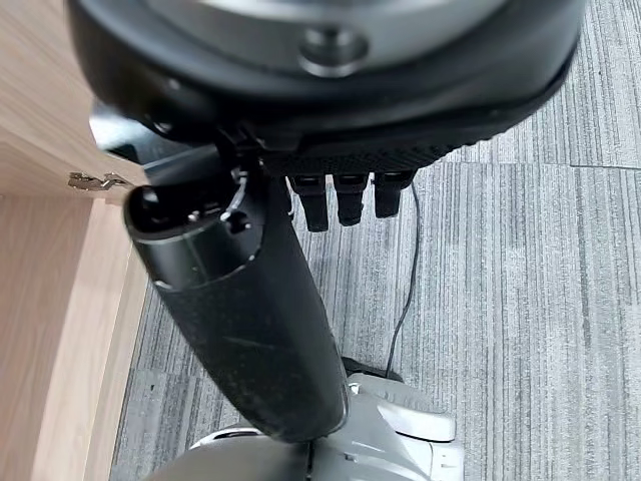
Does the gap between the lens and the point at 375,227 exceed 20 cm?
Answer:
Yep
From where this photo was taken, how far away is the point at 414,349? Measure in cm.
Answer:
Roughly 51.3 cm
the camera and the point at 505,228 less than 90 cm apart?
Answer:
Yep
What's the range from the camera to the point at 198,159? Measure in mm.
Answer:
Roughly 67 mm
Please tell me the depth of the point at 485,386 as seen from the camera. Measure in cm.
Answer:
Roughly 48.8 cm
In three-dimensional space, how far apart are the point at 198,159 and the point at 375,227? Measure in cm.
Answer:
Roughly 51.5 cm
